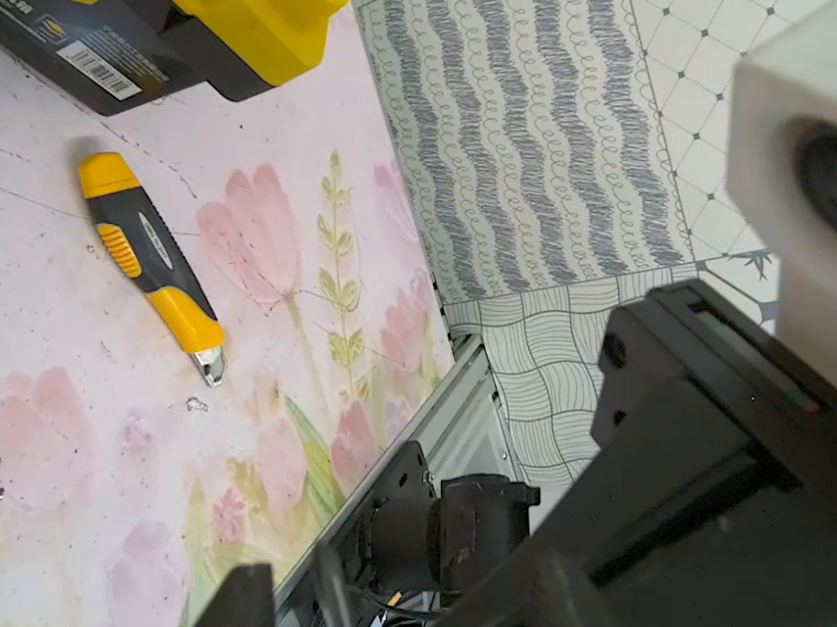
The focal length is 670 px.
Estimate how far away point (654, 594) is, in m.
0.107
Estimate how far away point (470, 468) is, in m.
0.722
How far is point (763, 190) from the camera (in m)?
0.095
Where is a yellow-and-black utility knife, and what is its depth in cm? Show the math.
Location: (131, 227)
Edges: (86, 159), (224, 373)
Size in pixels = √((224 - 86)² + (373 - 159)²) = 255 px
Actual size ≈ 15.5 cm
Depth = focal length × actual size / size in pixels = 670 × 15.5 / 255 = 40.7 cm
